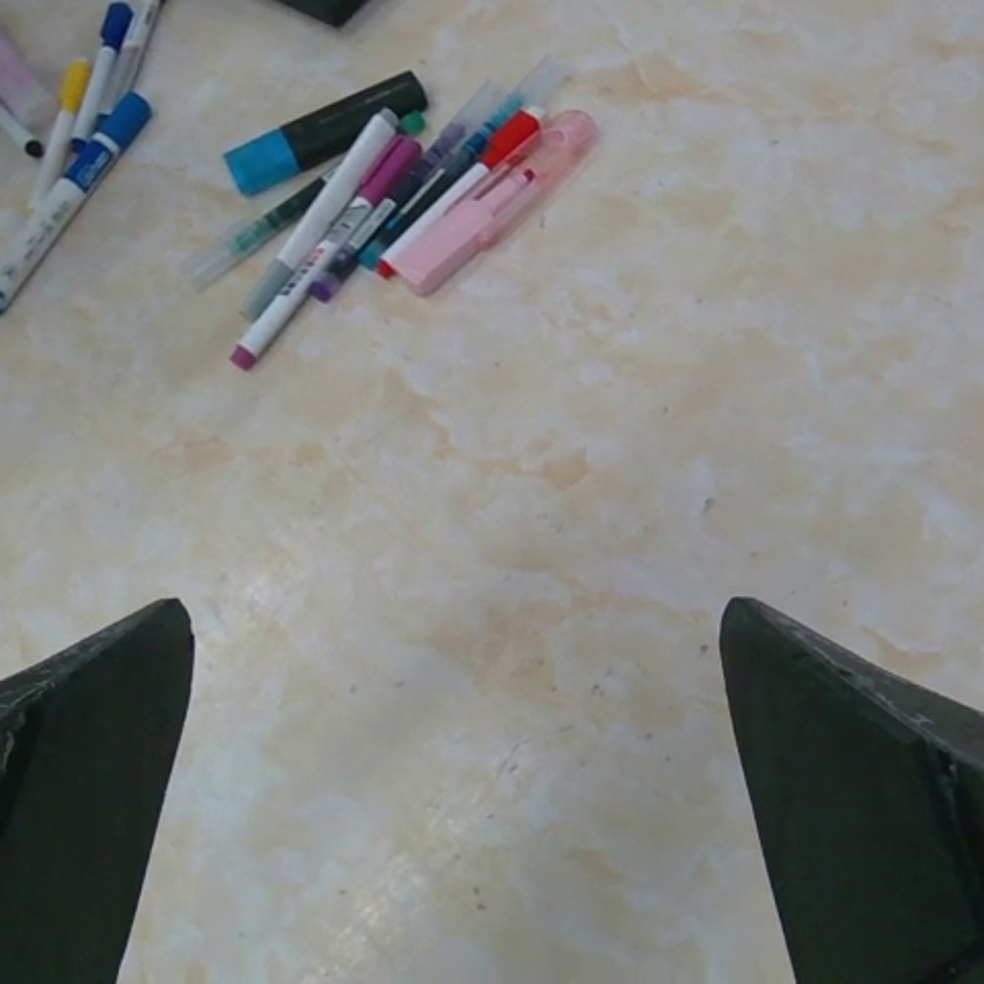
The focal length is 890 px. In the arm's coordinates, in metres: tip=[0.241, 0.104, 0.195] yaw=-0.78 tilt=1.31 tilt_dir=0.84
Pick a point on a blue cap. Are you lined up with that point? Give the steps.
Blue cap: at (259, 162)
Spot straight below the gripper: (554, 772)
Offset right in the picture ≈ -0.133 m
Offset up in the picture ≈ 0.290 m
Picture right, in the arm's axes = (cos(yaw), sin(yaw)) = (cos(-0.78), sin(-0.78)) = (0.711, -0.703)
Picture up, in the arm's axes = (-sin(yaw), cos(yaw)) = (0.703, 0.711)
Move = offset right · picture right + offset up · picture up = -0.133 · (0.711, -0.703) + 0.290 · (0.703, 0.711) = (0.109, 0.300) m
Target = tip + move = (0.241, 0.104) + (0.109, 0.300) = (0.350, 0.404) m
Distance to move = √(0.109² + 0.300²) = 0.319 m
Lined up (within 0.02 m)? 0.319 ≥ 0.02, so no
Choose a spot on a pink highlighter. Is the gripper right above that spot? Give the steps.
Pink highlighter: at (482, 216)
Spot straight below the gripper: (554, 772)
Offset right in the picture ≈ -0.023 m
Offset up in the picture ≈ 0.241 m
Picture right, in the arm's axes = (cos(yaw), sin(yaw)) = (cos(-0.78), sin(-0.78)) = (0.711, -0.703)
Picture up, in the arm's axes = (-sin(yaw), cos(yaw)) = (0.703, 0.711)
Move = offset right · picture right + offset up · picture up = -0.023 · (0.711, -0.703) + 0.241 · (0.703, 0.711) = (0.153, 0.188) m
Target = tip + move = (0.241, 0.104) + (0.153, 0.188) = (0.394, 0.292) m
Distance to move = √(0.153² + 0.188²) = 0.242 m
Lined up (within 0.02 m)? 0.242 ≥ 0.02, so no
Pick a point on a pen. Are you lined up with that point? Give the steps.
Pen: at (60, 203)
Spot straight below the gripper: (554, 772)
Offset right in the picture ≈ -0.246 m
Offset up in the picture ≈ 0.287 m
Picture right, in the arm's axes = (cos(yaw), sin(yaw)) = (cos(-0.78), sin(-0.78)) = (0.711, -0.703)
Picture up, in the arm's axes = (-sin(yaw), cos(yaw)) = (0.703, 0.711)
Move = offset right · picture right + offset up · picture up = -0.246 · (0.711, -0.703) + 0.287 · (0.703, 0.711) = (0.027, 0.377) m
Target = tip + move = (0.241, 0.104) + (0.027, 0.377) = (0.268, 0.481) m
Distance to move = √(0.027² + 0.377²) = 0.378 m
Lined up (within 0.02 m)? 0.378 ≥ 0.02, so no
